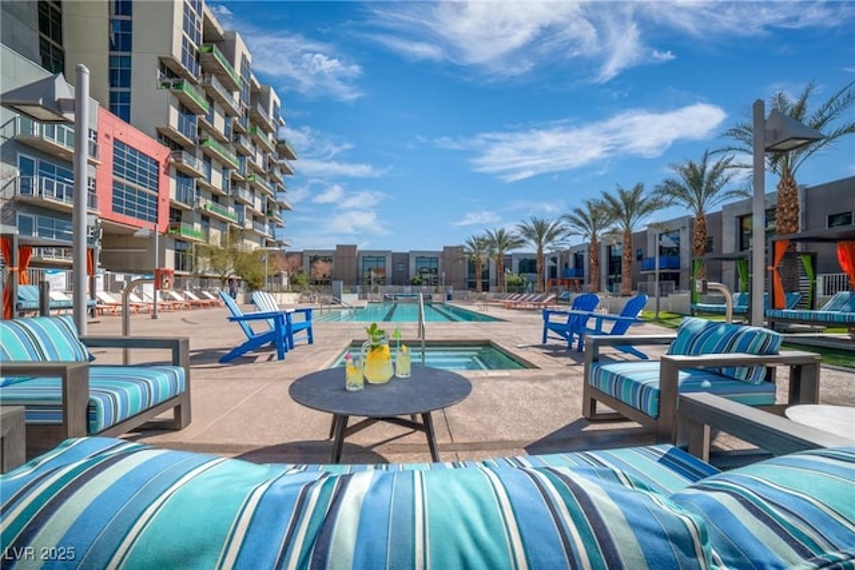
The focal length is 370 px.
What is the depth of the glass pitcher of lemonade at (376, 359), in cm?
227.1
